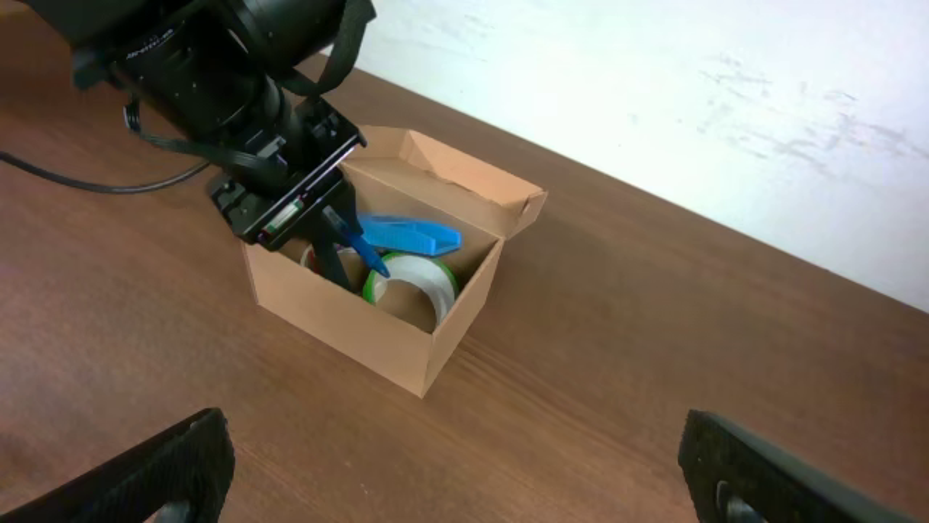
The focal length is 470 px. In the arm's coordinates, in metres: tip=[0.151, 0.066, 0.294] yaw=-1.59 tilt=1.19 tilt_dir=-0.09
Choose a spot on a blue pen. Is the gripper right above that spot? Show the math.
Blue pen: at (363, 247)
Where the gripper would land: below the image
Offset right in the image ≈ -0.052 m
Offset up in the image ≈ 0.238 m
Image right, in the arm's axes = (cos(yaw), sin(yaw)) = (cos(-1.59), sin(-1.59)) = (-0.019, -1.000)
Image up, in the arm's axes = (-sin(yaw), cos(yaw)) = (1.000, -0.019)
Move = offset right * image right + offset up * image up = -0.052 * (-0.019, -1.000) + 0.238 * (1.000, -0.019) = (0.239, 0.047) m
Target = tip + move = (0.151, 0.066) + (0.239, 0.047) = (0.390, 0.113) m
Length of the move = sqrt(0.239^2 + 0.047^2) = 0.244 m
Lined up (within 0.02 m)? 0.244 >= 0.02, so no
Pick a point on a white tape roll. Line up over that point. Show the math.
White tape roll: at (421, 270)
Where the gripper would land: below the image
Offset right in the image ≈ 0.000 m
Offset up in the image ≈ 0.266 m
Image right, in the arm's axes = (cos(yaw), sin(yaw)) = (cos(-1.59), sin(-1.59)) = (-0.019, -1.000)
Image up, in the arm's axes = (-sin(yaw), cos(yaw)) = (1.000, -0.019)
Move = offset right * image right + offset up * image up = 0.000 * (-0.019, -1.000) + 0.266 * (1.000, -0.019) = (0.266, -0.005) m
Target = tip + move = (0.151, 0.066) + (0.266, -0.005) = (0.417, 0.061) m
Length of the move = sqrt(0.266^2 + (-0.005)^2) = 0.266 m
Lined up before moving (within 0.02 m)? 0.266 >= 0.02, so no
